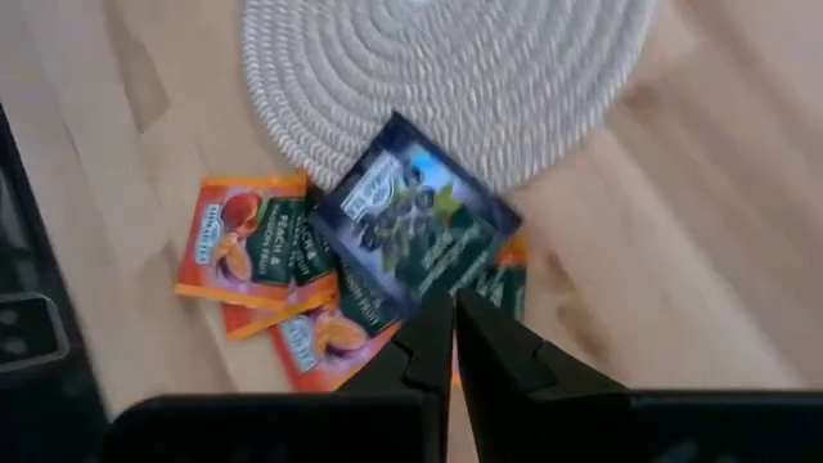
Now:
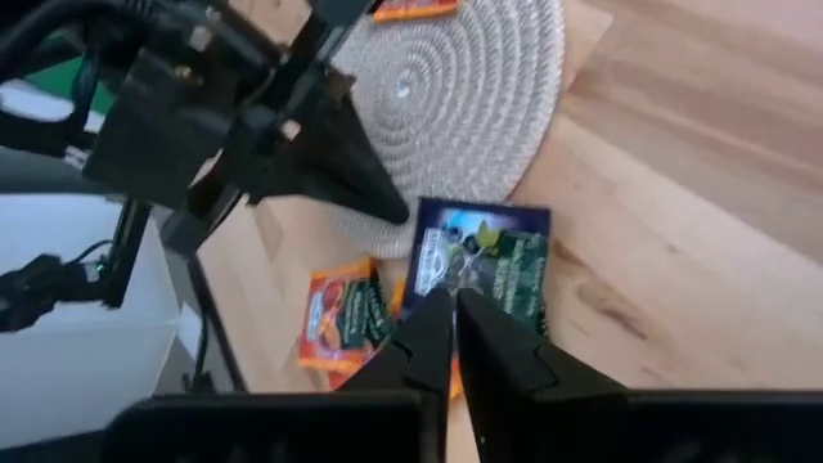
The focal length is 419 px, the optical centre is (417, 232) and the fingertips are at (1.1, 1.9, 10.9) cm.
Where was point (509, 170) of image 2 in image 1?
[535, 159]
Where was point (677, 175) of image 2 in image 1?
[699, 236]
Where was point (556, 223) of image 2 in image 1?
[557, 241]
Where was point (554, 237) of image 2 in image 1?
[549, 251]
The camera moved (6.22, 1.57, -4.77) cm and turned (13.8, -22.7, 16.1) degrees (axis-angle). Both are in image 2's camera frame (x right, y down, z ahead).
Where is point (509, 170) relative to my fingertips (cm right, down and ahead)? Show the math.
Same point in image 1: (535, 159)
Lens distortion: small
With the camera's turn undone = (535, 159) rotated by (-13.8, 22.7, -16.1) degrees = (724, 194)
Shift in x = 724 - 509 = 215 px
Pixels from centre = 724 - 417 = 307 px
Depth = (focal length × move right - pixels from centre × move ahead) / shift = (419 × 6.22 - 307 × (-4.77)) / 215 = (2606.18 - (-1464.39)) / 215 = 4070.57 / 215 = 18.9 cm
Right of the camera = (x - centre x) × depth / focal length = (509 - 417) × 18.9 / 419 = 4.1 cm
Down from the camera = (y - centre y) × depth / focal length = (170 - 232) × 18.9 / 419 = -2.8 cm
Offset = (right, down, depth) - fingertips = (4.1, -2.8, 18.9) - (1.1, 1.9, 10.9) = (3.0, -4.7, 8.0) cm
Between the fingers? no
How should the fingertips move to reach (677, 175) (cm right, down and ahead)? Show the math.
Same point in image 1: (699, 236)
Lens distortion: small
With the camera's turn undone = (699, 236) rotated by (-13.8, 22.7, -16.1) degrees = (1056, 215)
Shift in x = 1056 - 677 = 379 px
Pixels from centre = 1056 - 417 = 639 px
Depth = (focal length × move right - pixels from centre × move ahead) / shift = (419 × 6.22 - 639 × (-4.77)) / 379 = (2606.18 - (-3048.03)) / 379 = 5654.21 / 379 = 14.9 cm
Right of the camera = (x - centre x) × depth / focal length = (677 - 417) × 14.9 / 419 = 9.2 cm
Down from the camera = (y - centre y) × depth / focal length = (175 - 232) × 14.9 / 419 = -2.0 cm
Offset = (right, down, depth) - fingertips = (9.2, -2.0, 14.9) - (1.1, 1.9, 10.9) = (8.1, -3.9, 4.0) cm
Between the fingers? no
